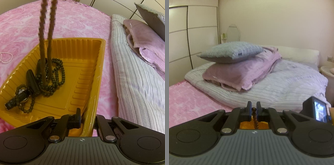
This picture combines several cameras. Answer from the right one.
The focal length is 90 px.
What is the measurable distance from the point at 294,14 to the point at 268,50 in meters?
0.996

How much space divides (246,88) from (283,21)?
1.440 metres

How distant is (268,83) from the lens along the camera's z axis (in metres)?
0.573

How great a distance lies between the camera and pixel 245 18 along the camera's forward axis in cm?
166.4

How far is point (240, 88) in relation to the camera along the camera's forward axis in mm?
526

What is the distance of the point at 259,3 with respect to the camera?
53.91 inches

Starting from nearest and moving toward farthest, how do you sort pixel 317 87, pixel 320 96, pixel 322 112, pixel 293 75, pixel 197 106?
pixel 322 112 → pixel 320 96 → pixel 317 87 → pixel 197 106 → pixel 293 75

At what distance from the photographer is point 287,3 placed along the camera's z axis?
1.117 m

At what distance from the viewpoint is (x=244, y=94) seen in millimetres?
525

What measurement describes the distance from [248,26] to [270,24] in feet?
1.621

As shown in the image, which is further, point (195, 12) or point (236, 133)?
point (195, 12)

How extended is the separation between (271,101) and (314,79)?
443 millimetres

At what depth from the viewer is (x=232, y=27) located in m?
1.940

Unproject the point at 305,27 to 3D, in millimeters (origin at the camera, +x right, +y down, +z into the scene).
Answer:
(862, -882, 1146)

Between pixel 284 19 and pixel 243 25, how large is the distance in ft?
2.963

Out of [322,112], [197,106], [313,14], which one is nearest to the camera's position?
[322,112]

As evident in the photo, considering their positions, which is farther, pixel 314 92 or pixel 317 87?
pixel 317 87

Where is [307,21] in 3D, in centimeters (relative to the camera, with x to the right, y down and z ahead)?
(89.3, -98.6, 107.9)

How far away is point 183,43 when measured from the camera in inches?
60.37

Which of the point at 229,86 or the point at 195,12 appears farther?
the point at 195,12

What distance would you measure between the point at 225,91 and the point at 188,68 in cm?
178.9

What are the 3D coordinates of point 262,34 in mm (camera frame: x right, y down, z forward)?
(200, -910, 1624)

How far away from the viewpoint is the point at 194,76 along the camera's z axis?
88.5cm
